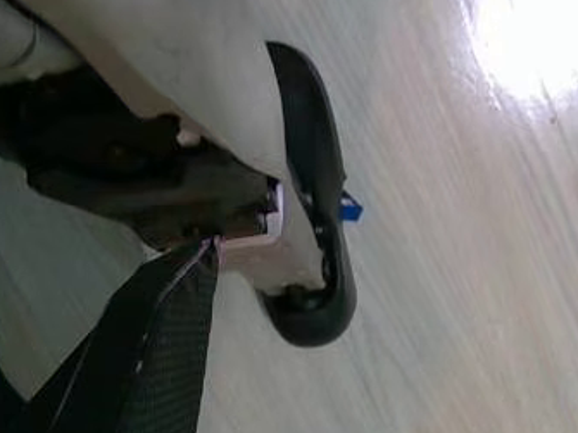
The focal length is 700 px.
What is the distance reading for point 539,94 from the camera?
0.453 meters

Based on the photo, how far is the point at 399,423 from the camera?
50.3 cm

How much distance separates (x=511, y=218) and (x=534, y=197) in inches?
0.83

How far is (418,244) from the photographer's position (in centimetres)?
48.1

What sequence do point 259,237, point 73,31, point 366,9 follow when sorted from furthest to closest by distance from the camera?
point 366,9 → point 259,237 → point 73,31

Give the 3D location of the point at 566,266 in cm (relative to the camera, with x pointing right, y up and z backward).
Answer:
(19.4, -3.5, -47.1)

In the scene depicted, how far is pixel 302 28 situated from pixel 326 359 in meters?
0.230

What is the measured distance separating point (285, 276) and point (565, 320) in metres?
0.212

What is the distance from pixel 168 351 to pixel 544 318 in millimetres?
441

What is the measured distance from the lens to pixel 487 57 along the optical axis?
452mm

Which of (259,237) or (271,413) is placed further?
(271,413)

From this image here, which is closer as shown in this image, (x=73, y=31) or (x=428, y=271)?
(x=73, y=31)

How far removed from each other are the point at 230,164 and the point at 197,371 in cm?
11.7

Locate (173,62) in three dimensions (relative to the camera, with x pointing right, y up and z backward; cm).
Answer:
(-2.6, 3.5, -16.2)

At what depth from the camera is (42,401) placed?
0.077 meters

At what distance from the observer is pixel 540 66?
44.9 cm

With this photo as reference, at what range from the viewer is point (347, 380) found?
1.644 ft

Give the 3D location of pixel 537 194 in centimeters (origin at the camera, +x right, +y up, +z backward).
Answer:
(17.1, 1.5, -46.5)

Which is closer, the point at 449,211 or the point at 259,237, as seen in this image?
the point at 259,237

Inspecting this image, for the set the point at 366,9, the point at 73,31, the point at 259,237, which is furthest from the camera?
the point at 366,9

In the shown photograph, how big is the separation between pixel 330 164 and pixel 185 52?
29.2 centimetres

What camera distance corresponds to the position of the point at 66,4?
0.416ft

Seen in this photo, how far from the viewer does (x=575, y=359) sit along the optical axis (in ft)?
1.579
